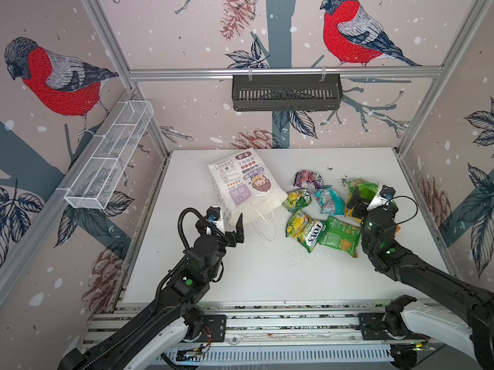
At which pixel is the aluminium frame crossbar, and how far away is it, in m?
(320, 74), 0.917 m
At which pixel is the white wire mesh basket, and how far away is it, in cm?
(134, 116), 93.3 cm
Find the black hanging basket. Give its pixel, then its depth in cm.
(248, 94), 95.0 cm
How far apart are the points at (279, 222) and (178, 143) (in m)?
0.657
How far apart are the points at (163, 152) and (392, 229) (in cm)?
106.8
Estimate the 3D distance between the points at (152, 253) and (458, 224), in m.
1.112
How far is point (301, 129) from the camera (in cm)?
118.7
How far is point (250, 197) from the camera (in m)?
0.900
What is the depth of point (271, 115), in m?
1.122
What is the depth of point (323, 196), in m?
1.009
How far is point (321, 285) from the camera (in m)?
0.832
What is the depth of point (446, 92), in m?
0.975
